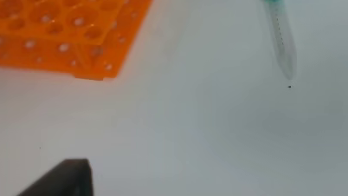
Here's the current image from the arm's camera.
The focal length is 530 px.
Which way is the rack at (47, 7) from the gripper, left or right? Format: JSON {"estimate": "left"}
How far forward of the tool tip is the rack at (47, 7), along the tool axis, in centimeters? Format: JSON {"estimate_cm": 33.2}
